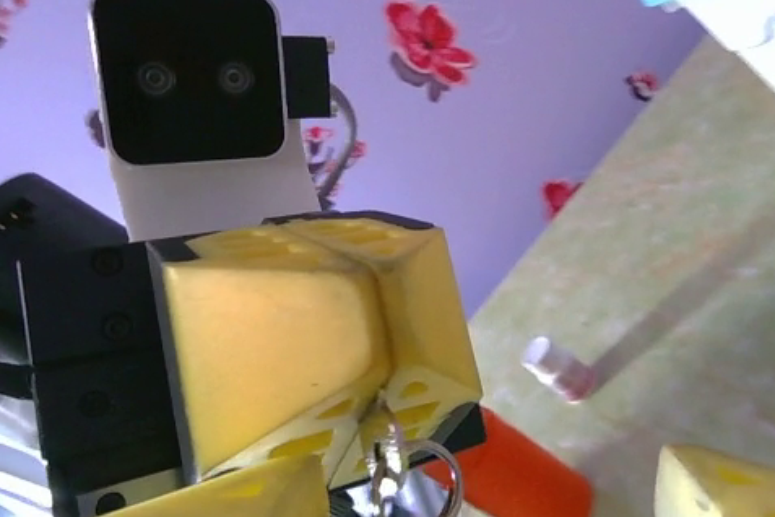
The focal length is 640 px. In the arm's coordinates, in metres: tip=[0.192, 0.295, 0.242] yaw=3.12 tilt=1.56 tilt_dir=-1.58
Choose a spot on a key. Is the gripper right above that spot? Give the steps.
Key: at (377, 456)
Going straight down, the gripper lands at: (490, 480)
Offset right in the image ≈ -0.018 m
Offset up in the image ≈ 0.012 m
Image right, in the arm's axes = (cos(yaw), sin(yaw)) = (cos(3.12), sin(3.12)) = (-1.000, 0.022)
Image up, in the arm's axes = (-sin(yaw), cos(yaw)) = (-0.022, -1.000)
Move = offset right · image right + offset up · image up = -0.018 · (-1.000, 0.022) + 0.012 · (-0.022, -1.000) = (0.018, -0.012) m
Goal = tip + move = (0.192, 0.295) + (0.018, -0.012) = (0.210, 0.283) m
Distance to move = √(0.018² + (-0.012)²) = 0.022 m
Lined up (within 0.02 m)? 0.022 ≥ 0.02, so no
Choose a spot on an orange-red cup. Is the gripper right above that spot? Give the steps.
Orange-red cup: at (523, 486)
Going straight down, the gripper lands at: (490, 480)
Offset right in the image ≈ -0.136 m, after correcting for the viewing angle (in raw pixels, the point is right of the landing spot)
Offset up in the image ≈ 0.198 m
Image right, in the arm's axes = (cos(yaw), sin(yaw)) = (cos(3.12), sin(3.12)) = (-1.000, 0.022)
Image up, in the arm's axes = (-sin(yaw), cos(yaw)) = (-0.022, -1.000)
Move = offset right · image right + offset up · image up = -0.136 · (-1.000, 0.022) + 0.198 · (-0.022, -1.000) = (0.132, -0.201) m
Goal = tip + move = (0.192, 0.295) + (0.132, -0.201) = (0.324, 0.094) m
Distance to move = √(0.132² + (-0.201)²) = 0.240 m
Lined up (within 0.02 m)? 0.240 ≥ 0.02, so no
